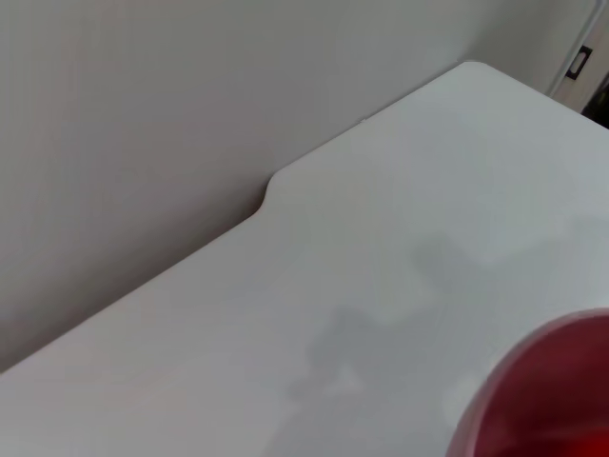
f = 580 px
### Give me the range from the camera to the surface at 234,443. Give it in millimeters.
316 millimeters.

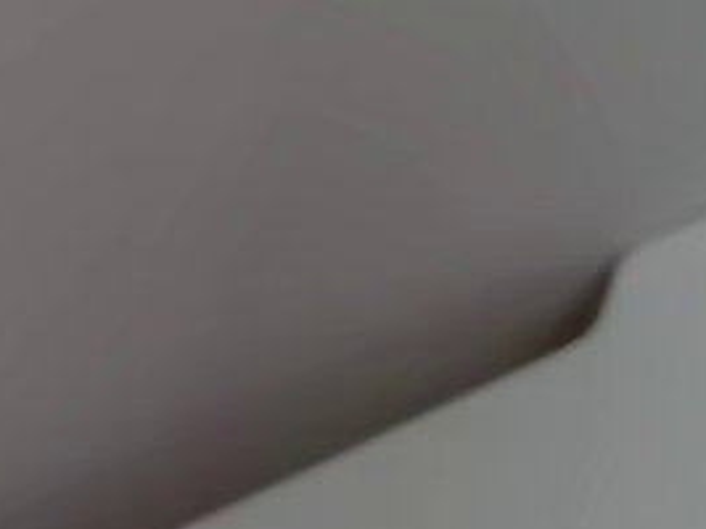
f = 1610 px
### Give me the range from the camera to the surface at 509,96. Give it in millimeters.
430 millimeters.

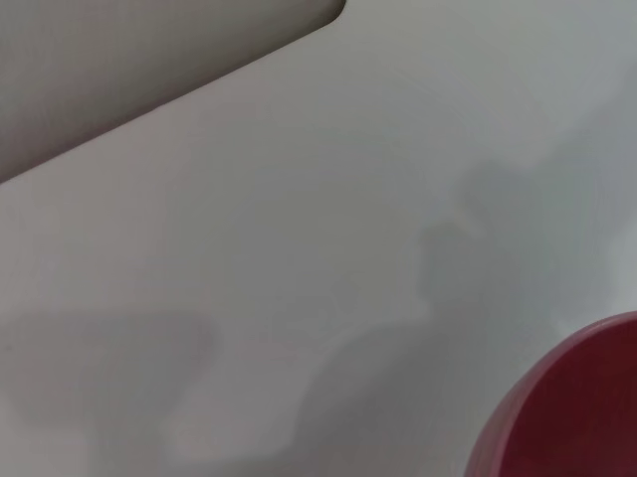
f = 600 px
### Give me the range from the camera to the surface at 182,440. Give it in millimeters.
282 millimeters.

